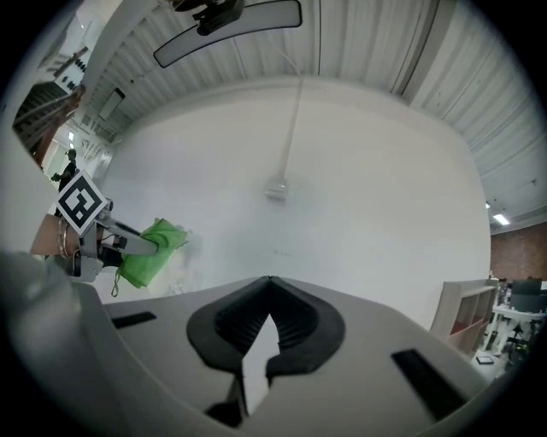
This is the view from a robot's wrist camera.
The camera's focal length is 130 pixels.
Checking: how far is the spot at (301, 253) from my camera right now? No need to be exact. Roughly 20 in.
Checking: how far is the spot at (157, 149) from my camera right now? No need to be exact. Roughly 35 in.
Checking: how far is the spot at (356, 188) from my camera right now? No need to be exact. Roughly 20 in.
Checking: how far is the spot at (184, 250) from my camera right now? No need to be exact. Roughly 23 in.
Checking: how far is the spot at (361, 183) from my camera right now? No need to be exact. Roughly 21 in.
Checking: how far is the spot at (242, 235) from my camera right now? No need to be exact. Roughly 22 in.
